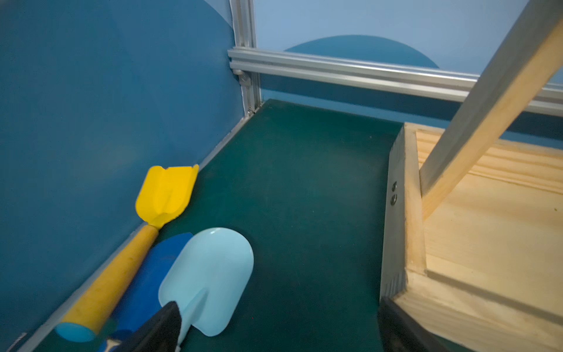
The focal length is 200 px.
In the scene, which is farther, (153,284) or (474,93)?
(153,284)

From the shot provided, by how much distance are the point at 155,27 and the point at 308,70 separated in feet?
0.794

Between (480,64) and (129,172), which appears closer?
(129,172)

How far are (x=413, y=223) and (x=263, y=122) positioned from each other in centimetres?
29.4

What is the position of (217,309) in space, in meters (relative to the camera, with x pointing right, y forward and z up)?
(-0.055, 0.178, -0.102)

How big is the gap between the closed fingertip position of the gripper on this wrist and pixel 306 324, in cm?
9.9

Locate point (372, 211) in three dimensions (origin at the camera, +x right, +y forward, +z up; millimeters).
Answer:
(115, 240, -27)

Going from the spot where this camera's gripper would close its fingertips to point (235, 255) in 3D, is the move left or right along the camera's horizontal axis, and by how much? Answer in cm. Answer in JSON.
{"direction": "left", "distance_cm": 4.4}

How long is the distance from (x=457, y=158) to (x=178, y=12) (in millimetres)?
367

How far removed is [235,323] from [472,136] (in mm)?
227

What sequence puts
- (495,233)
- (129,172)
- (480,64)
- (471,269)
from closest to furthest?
(471,269)
(495,233)
(129,172)
(480,64)

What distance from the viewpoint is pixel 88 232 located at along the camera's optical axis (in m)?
0.233

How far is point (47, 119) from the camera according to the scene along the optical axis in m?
0.185

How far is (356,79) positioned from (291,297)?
33.4cm

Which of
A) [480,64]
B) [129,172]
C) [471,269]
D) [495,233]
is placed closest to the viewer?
[471,269]

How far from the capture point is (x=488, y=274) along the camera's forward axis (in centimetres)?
18.4

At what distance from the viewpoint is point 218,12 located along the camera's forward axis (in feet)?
1.107

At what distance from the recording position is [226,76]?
0.392 meters

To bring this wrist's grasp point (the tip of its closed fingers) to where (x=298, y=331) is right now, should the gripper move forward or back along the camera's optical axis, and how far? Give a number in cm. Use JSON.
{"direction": "forward", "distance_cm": 7.3}

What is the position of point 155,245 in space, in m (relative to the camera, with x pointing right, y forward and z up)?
(-0.137, 0.219, -0.059)

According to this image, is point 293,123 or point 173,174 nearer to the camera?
point 173,174

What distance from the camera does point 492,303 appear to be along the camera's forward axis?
12.8 cm

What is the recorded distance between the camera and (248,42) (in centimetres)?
38.4

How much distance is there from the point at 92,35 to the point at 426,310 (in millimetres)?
378

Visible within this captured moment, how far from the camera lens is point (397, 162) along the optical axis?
0.240 m

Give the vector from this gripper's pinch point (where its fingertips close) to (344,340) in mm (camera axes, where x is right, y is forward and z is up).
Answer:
(54, 67, -67)

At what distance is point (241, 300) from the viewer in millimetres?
184
